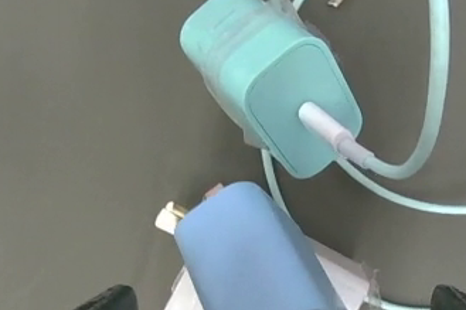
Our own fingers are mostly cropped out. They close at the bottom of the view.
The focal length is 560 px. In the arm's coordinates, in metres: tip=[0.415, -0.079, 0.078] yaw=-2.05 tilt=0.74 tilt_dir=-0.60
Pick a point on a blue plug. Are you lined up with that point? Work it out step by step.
Blue plug: pixel (274, 307)
Spot straight below the gripper: (283, 299)
Error right in the image ≈ -0.005 m
Error up in the image ≈ 0.005 m
Image right, in the arm's axes = (cos(yaw), sin(yaw)) = (cos(-2.05), sin(-2.05)) = (-0.461, -0.887)
Image up, in the arm's axes = (-sin(yaw), cos(yaw)) = (0.887, -0.461)
Move = error right × image right + error up × image up = -0.005 × (-0.461, -0.887) + 0.005 × (0.887, -0.461) = (0.007, 0.002) m
Goal = tip + move = (0.415, -0.079) + (0.007, 0.002) = (0.422, -0.077) m
Length of the move = √(0.007² + 0.002²) = 0.007 m
Lined up (within 0.02 m)? 0.007 < 0.02, so yes
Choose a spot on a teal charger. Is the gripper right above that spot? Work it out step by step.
Teal charger: pixel (261, 62)
Spot straight below the gripper: (283, 299)
Error right in the image ≈ -0.006 m
Error up in the image ≈ 0.062 m
Image right, in the arm's axes = (cos(yaw), sin(yaw)) = (cos(-2.05), sin(-2.05)) = (-0.461, -0.887)
Image up, in the arm's axes = (-sin(yaw), cos(yaw)) = (0.887, -0.461)
Move = error right × image right + error up × image up = -0.006 × (-0.461, -0.887) + 0.062 × (0.887, -0.461) = (0.058, -0.023) m
Goal = tip + move = (0.415, -0.079) + (0.058, -0.023) = (0.473, -0.102) m
Length of the move = √(0.058² + (-0.023)²) = 0.062 m
Lined up (within 0.02 m)? 0.062 ≥ 0.02, so no
